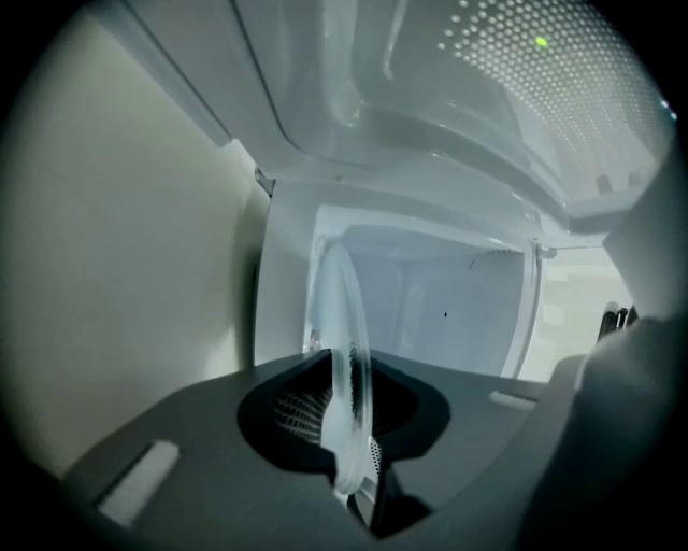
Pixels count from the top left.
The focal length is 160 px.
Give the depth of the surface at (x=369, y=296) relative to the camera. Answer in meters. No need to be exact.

0.36 m

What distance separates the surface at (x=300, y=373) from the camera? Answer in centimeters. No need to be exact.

7 cm

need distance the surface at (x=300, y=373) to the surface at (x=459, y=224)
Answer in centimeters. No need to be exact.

14 cm

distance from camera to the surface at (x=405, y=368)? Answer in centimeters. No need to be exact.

7 cm

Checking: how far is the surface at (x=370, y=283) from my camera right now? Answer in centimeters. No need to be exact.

36 cm

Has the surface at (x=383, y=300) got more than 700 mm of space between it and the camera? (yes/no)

no

